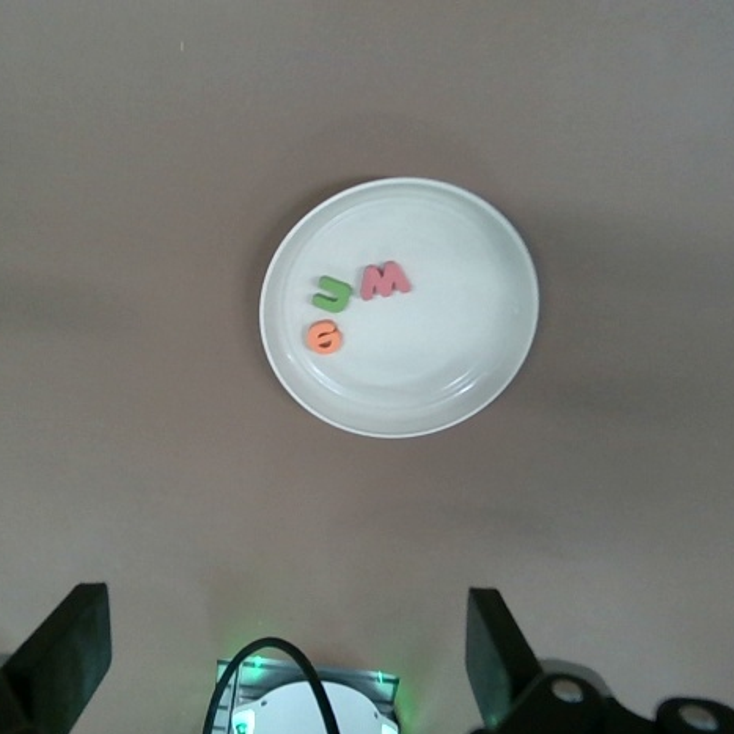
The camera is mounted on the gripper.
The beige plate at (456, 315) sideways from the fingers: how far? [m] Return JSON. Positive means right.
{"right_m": 0.105}
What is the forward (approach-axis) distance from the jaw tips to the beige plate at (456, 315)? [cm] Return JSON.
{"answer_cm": 29.9}
